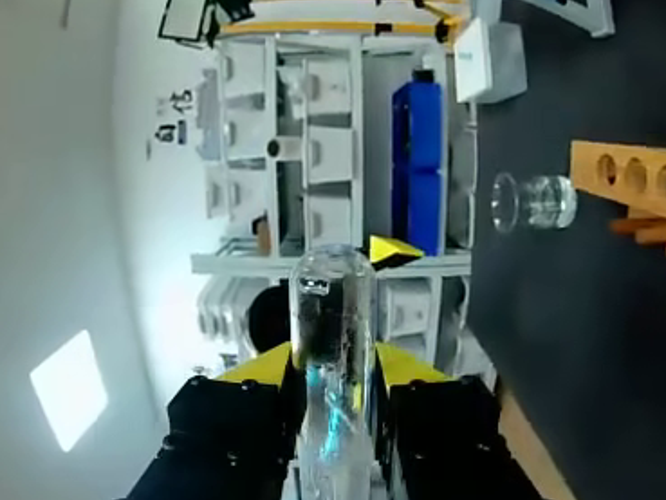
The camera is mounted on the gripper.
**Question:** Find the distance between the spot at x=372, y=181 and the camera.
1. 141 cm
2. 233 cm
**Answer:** 2

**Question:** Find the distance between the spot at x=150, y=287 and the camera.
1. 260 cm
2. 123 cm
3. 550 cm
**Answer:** 1

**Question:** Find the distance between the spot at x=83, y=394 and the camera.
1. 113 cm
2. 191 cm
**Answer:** 2

